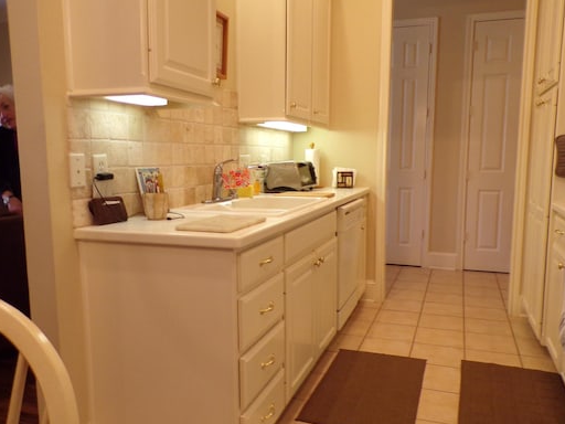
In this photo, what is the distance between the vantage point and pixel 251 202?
2.61 meters

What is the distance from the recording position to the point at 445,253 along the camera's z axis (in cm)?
466

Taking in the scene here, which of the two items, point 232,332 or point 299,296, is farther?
point 299,296

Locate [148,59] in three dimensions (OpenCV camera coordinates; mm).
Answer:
(-459, -524, 1574)

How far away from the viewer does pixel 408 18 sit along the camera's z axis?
14.8ft

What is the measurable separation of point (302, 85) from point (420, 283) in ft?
7.20

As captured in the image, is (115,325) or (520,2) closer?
(115,325)

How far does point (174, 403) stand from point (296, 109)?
75.4 inches

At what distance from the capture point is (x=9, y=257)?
8.51 ft

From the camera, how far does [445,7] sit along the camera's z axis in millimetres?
4380

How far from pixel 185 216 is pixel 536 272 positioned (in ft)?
7.01

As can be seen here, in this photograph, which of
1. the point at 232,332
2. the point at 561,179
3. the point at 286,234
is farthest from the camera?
the point at 561,179

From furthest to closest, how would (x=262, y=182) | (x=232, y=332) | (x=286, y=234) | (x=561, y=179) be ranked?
1. (x=262, y=182)
2. (x=561, y=179)
3. (x=286, y=234)
4. (x=232, y=332)

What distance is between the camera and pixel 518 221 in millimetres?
3259

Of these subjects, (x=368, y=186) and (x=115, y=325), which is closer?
(x=115, y=325)

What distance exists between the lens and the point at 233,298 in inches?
58.9

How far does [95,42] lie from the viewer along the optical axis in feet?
5.25

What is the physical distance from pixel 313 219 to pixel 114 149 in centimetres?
97

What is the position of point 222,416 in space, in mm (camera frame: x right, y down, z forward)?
(-202, 689, 1548)

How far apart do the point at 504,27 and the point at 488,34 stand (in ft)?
0.50

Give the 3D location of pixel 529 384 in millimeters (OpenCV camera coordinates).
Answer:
(1273, 891, 2332)

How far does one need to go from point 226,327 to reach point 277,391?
518 millimetres

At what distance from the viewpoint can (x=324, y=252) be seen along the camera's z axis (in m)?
2.45
